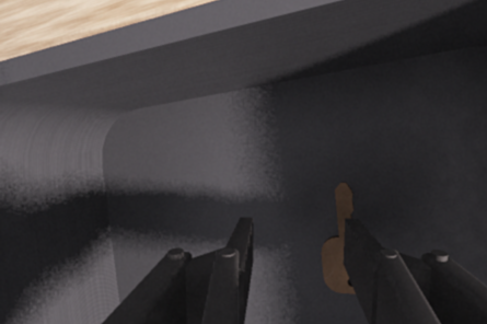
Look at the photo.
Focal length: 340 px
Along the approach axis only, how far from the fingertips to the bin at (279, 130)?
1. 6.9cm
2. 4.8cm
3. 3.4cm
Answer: 3
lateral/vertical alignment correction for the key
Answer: 1.8cm right and 0.9cm down
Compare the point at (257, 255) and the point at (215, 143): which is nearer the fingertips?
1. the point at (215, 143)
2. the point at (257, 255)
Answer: 2
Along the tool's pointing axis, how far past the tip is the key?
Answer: 1.7cm
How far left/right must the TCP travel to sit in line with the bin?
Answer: 0.7cm left
